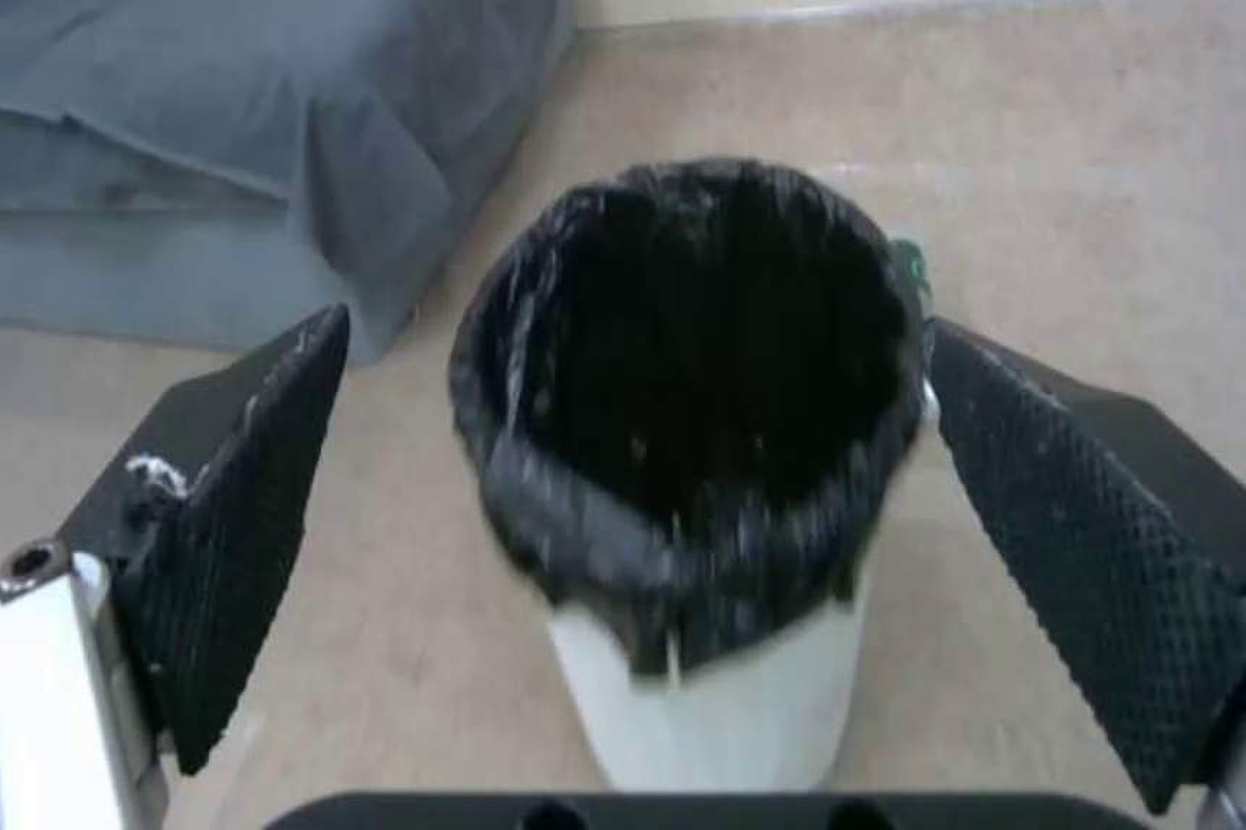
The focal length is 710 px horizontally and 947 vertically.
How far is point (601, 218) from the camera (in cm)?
46.0
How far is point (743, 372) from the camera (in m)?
0.489
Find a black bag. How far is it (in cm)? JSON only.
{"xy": [686, 366], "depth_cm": 50.4}
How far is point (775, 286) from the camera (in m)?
0.446
